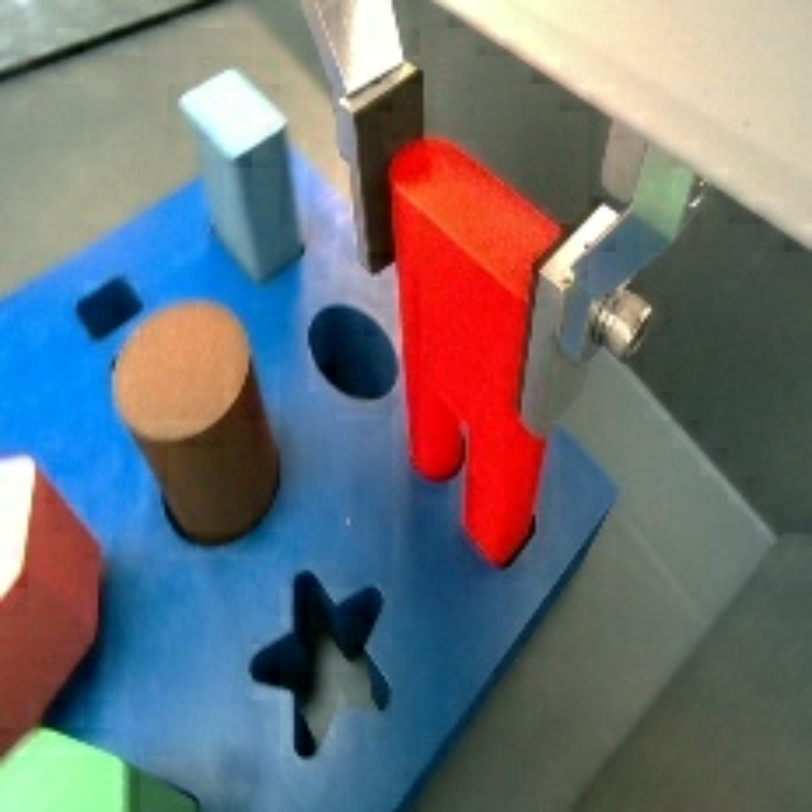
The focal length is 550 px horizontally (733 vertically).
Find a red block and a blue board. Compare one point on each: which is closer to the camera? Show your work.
Red block: pixel (467, 243), depth ≈ 12.5 cm
Blue board: pixel (169, 687), depth ≈ 17.0 cm
Compare the depths: 12.5 < 17.0
Closer: red block
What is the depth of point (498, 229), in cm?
12.6
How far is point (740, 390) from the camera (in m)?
0.259
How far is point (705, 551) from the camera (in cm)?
25.8
